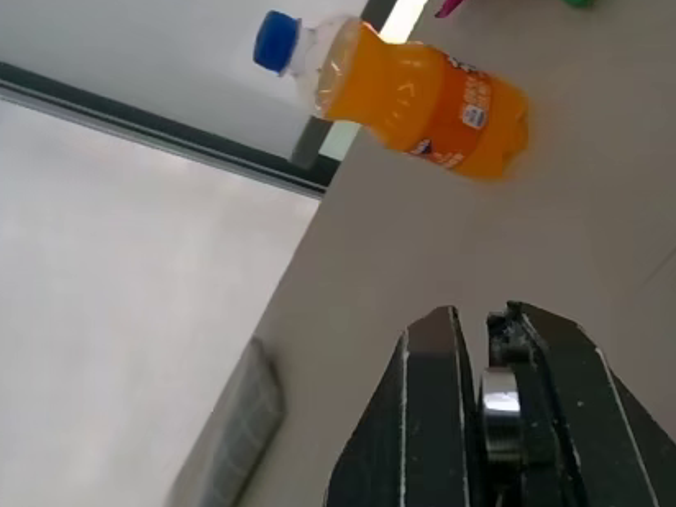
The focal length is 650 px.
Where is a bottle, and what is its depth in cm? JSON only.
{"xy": [435, 109], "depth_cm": 36.0}
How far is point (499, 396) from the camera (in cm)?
7.0
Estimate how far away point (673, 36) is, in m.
0.310
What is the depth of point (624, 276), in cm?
29.6
